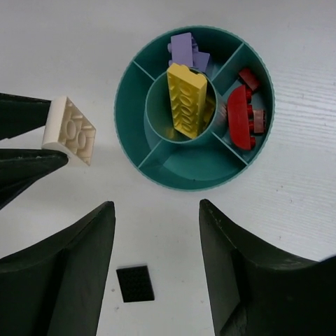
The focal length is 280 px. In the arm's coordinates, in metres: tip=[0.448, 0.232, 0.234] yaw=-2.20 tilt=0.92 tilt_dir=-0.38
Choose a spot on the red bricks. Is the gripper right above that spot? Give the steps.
Red bricks: pixel (241, 115)
Where the gripper would land: (198, 191)
Gap right in the image ≈ 0.038 m
Gap up in the image ≈ 0.072 m
Image right, in the arm's axes = (cos(yaw), sin(yaw)) = (cos(-2.20), sin(-2.20)) = (-0.589, -0.808)
Image up, in the arm's axes = (-sin(yaw), cos(yaw)) = (0.808, -0.589)
Move = gap right × image right + gap up × image up = 0.038 × (-0.589, -0.808) + 0.072 × (0.808, -0.589) = (0.036, -0.073) m
Target = tip + move = (0.448, 0.232) + (0.036, -0.073) = (0.484, 0.159) m
Length of the move = √(0.036² + (-0.073)²) = 0.081 m
Lined up (within 0.02 m)? 0.081 ≥ 0.02, so no
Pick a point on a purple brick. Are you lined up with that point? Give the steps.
Purple brick: pixel (184, 51)
Where the gripper would land: (198, 191)
Gap right in the image ≈ -0.009 m
Gap up in the image ≈ 0.128 m
Image right, in the arm's axes = (cos(yaw), sin(yaw)) = (cos(-2.20), sin(-2.20)) = (-0.589, -0.808)
Image up, in the arm's axes = (-sin(yaw), cos(yaw)) = (0.808, -0.589)
Move = gap right × image right + gap up × image up = -0.009 × (-0.589, -0.808) + 0.128 × (0.808, -0.589) = (0.109, -0.068) m
Target = tip + move = (0.448, 0.232) + (0.109, -0.068) = (0.557, 0.164) m
Length of the move = √(0.109² + (-0.068)²) = 0.128 m
Lined up (within 0.02 m)? 0.128 ≥ 0.02, so no
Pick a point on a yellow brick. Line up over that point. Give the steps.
Yellow brick: pixel (186, 98)
Where the gripper would land: (198, 191)
Gap right in the image ≈ -0.004 m
Gap up in the image ≈ 0.080 m
Image right, in the arm's axes = (cos(yaw), sin(yaw)) = (cos(-2.20), sin(-2.20)) = (-0.589, -0.808)
Image up, in the arm's axes = (-sin(yaw), cos(yaw)) = (0.808, -0.589)
Move = gap right × image right + gap up × image up = -0.004 × (-0.589, -0.808) + 0.080 × (0.808, -0.589) = (0.067, -0.044) m
Target = tip + move = (0.448, 0.232) + (0.067, -0.044) = (0.515, 0.188) m
Length of the move = √(0.067² + (-0.044)²) = 0.080 m
Lined up to begin with (within 0.02 m)? 0.080 ≥ 0.02, so no
